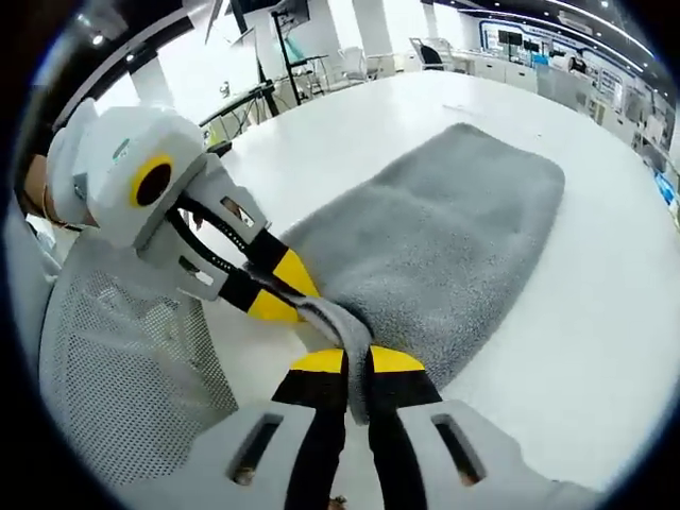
**How much is the distance from the surface at column 490, row 323 to the surface at column 354, row 74 in centimeters?**
344 cm

**How much is the distance from the surface at column 488, row 139 to the surface at column 504, row 279 in centimeters?**
23 cm

**How much is the distance from the surface at column 490, row 238 to the surface at column 394, row 214 in centimeters?**
9 cm

